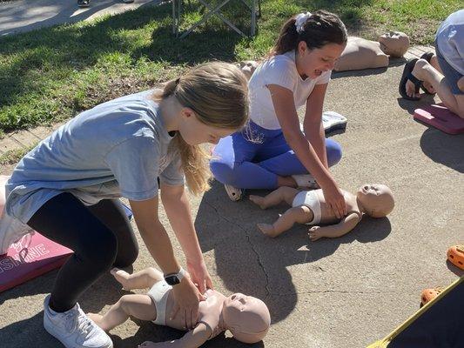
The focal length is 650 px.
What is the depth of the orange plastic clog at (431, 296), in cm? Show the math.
Edge pixels: (419, 305), (442, 290)
Physical span: about 12.0 cm
Apparent span = sqrt((442 - 419)^2 + (305 - 290)^2) = 27 px
Depth = focal length * physical span / apparent span = 650 * 12.0 / 27 = 288.9 cm
